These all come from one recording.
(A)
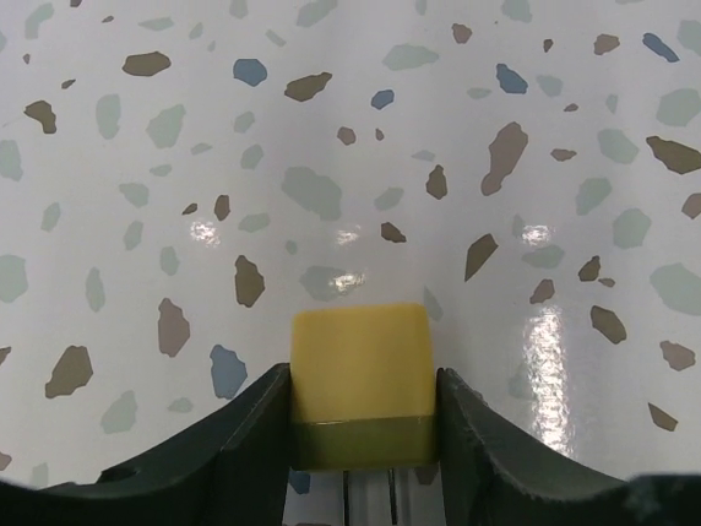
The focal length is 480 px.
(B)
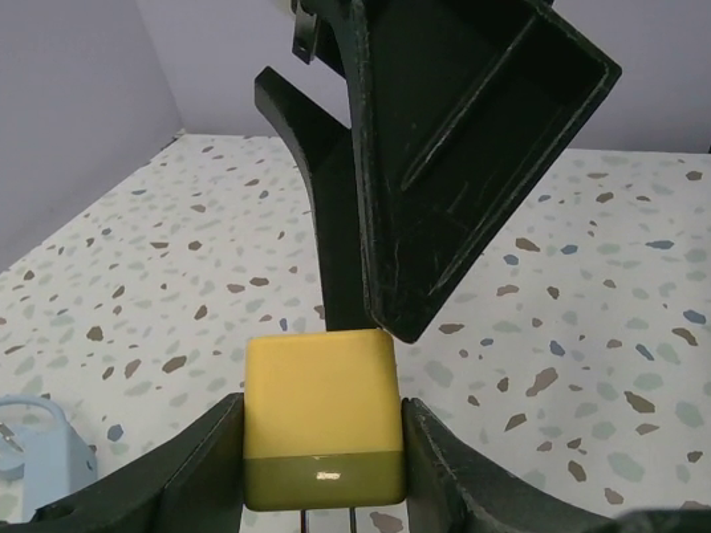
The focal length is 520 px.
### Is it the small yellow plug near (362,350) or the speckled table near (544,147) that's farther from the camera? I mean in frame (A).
the speckled table

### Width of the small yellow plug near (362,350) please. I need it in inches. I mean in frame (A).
about 1.5 in

